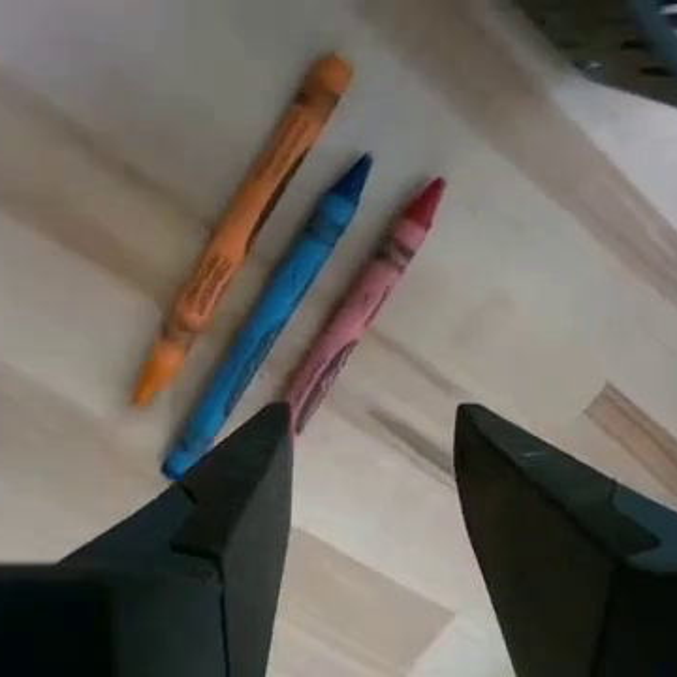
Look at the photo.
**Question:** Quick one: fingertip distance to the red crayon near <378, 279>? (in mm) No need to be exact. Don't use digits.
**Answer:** Fifty-four millimetres

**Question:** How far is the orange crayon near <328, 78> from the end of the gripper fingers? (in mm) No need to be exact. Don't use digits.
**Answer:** Eighty millimetres

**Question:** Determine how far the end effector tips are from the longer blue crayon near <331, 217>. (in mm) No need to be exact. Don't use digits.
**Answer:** Fifty-nine millimetres

